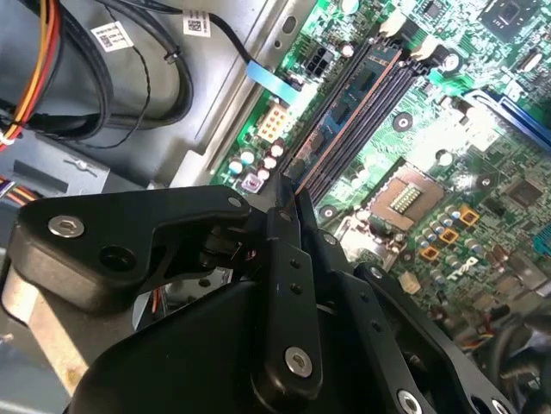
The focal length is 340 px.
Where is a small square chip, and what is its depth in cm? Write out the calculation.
Pixel: (523, 193)
Endpoints: (517, 203), (531, 184)
Apparent size = √((531 - 517)² + (203 - 184)²) = 24 px
True size ≈ 1.5 cm
Distance = focal length × true size / apparent size = 340 × 1.5 / 24 = 21.2 cm
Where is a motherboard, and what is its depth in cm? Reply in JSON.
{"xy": [414, 137], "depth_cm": 20.9}
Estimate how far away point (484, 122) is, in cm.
20.4
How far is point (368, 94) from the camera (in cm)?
18.5
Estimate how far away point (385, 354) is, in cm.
7.3
